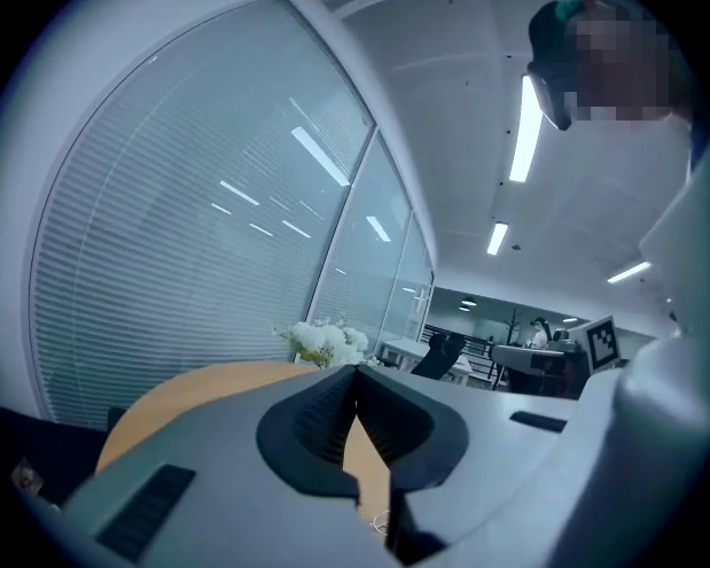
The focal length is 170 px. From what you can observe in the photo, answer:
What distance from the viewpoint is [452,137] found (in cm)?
170.1

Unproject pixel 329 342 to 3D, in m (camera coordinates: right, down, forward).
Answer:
(-0.048, 0.111, 0.317)

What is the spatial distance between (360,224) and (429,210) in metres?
2.106

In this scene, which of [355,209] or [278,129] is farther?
[355,209]

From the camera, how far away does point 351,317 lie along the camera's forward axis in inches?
49.93

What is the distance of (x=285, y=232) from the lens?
690mm

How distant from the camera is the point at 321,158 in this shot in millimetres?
738

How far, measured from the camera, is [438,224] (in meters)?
3.310

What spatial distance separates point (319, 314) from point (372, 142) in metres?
1.202

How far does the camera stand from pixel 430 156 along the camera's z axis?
2.109m

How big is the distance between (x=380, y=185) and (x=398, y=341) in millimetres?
1909

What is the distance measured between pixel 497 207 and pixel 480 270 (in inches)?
67.41

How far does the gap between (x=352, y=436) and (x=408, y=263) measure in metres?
2.021

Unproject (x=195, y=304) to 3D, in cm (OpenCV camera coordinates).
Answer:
(-51.9, 6.9, 44.6)

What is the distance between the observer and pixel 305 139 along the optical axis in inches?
24.86

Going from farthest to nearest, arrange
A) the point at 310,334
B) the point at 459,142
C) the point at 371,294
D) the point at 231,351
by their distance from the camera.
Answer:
the point at 459,142 > the point at 371,294 > the point at 231,351 > the point at 310,334

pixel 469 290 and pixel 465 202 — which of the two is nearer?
pixel 465 202

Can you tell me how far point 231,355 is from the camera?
0.573 meters

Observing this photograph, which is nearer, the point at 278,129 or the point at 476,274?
the point at 278,129

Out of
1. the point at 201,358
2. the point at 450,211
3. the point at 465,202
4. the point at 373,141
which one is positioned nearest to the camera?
the point at 201,358

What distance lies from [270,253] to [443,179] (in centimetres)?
301.2

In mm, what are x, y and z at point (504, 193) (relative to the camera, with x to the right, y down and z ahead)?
(2521, -1526, 2199)

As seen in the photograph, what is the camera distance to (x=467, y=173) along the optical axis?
7.117 feet
